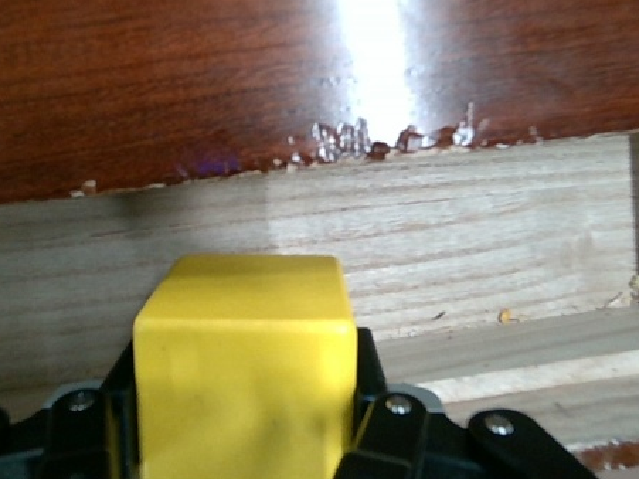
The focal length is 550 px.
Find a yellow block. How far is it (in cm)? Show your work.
Pixel: (244, 339)
Endpoints: (136, 375), (354, 375)
Size in pixels = 354 - 136 = 218 px
True size: about 4.9 cm
Depth = focal length * true size / size in pixels = 550 * 4.9 / 218 = 12.4 cm
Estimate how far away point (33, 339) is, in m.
0.206
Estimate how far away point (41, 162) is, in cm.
12.2
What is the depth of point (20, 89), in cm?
12.2
